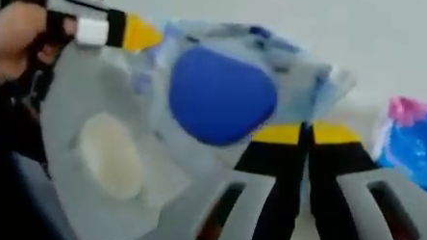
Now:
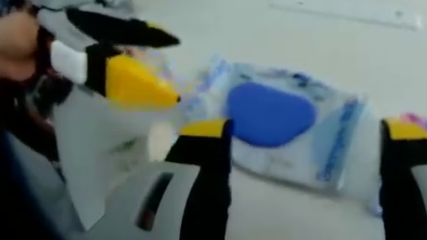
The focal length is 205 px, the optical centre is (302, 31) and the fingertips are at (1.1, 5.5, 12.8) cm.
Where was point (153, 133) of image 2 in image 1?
[89, 129]
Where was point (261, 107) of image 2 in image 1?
[208, 85]
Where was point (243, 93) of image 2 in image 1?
[190, 66]
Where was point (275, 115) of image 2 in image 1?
[225, 96]
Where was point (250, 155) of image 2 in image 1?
[196, 155]
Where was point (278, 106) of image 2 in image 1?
[229, 83]
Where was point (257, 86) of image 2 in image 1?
[206, 53]
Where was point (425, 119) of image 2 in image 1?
[425, 104]
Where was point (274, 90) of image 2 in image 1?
[226, 58]
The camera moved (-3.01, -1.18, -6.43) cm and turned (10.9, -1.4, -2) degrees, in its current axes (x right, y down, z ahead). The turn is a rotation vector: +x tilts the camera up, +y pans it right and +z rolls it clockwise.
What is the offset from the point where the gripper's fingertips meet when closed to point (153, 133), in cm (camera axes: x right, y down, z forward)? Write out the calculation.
In image 1: (89, 129)
Lens distortion: too large to triangulate
Depth ~ 13.3 cm
Right of the camera ~ -13.7 cm
Down from the camera ~ 9.3 cm
From the fingertips = (right, down, depth) - fingertips = (-13.7, 9.3, 13.3) - (1.1, 5.5, 12.8) = (-14.8, 3.8, 0.5) cm
Between the fingers? no
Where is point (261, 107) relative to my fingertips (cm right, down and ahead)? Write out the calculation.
In image 1: (208, 85)
Lens distortion: too large to triangulate
Depth ~ 20.9 cm
Right of the camera ~ -4.5 cm
Down from the camera ~ 8.3 cm
From the fingertips = (right, down, depth) - fingertips = (-4.5, 8.3, 20.9) - (1.1, 5.5, 12.8) = (-5.6, 2.8, 8.1) cm
Between the fingers? no
